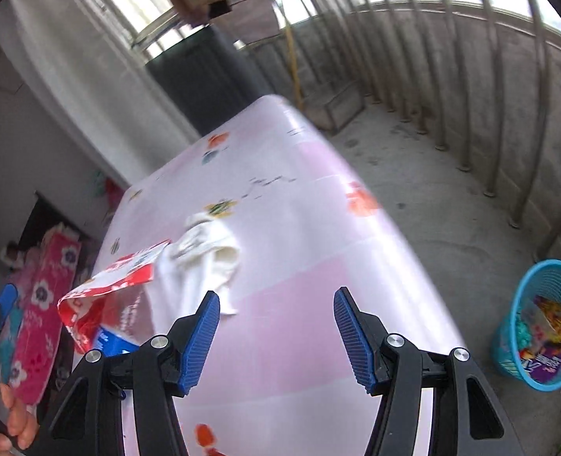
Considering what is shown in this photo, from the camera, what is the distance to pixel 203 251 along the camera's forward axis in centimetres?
23.3

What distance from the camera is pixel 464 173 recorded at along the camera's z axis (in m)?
0.68

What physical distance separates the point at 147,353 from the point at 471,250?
762 mm

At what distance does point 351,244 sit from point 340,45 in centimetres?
153.9

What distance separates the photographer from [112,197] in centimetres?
122.3

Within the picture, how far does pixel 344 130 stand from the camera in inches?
46.22

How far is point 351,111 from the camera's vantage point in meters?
1.18

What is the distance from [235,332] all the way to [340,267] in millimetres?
108

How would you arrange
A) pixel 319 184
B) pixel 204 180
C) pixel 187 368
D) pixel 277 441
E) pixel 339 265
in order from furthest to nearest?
pixel 204 180
pixel 319 184
pixel 339 265
pixel 277 441
pixel 187 368

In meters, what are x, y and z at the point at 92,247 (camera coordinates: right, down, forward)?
(-1.934, 0.191, 1.916)

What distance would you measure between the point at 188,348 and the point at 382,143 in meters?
1.12

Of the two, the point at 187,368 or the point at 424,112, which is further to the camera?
the point at 424,112

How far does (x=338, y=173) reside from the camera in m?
0.27

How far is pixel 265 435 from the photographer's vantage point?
128 millimetres

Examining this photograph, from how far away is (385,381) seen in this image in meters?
0.06

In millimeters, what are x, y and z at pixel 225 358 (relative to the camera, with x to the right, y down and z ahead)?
(-48, 115, 186)

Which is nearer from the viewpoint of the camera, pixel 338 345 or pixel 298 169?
pixel 338 345

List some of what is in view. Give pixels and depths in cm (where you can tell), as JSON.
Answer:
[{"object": "wrapper", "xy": [113, 282]}, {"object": "table", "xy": [297, 231], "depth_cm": 23.6}, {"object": "blue mesh trash basket", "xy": [539, 325]}]
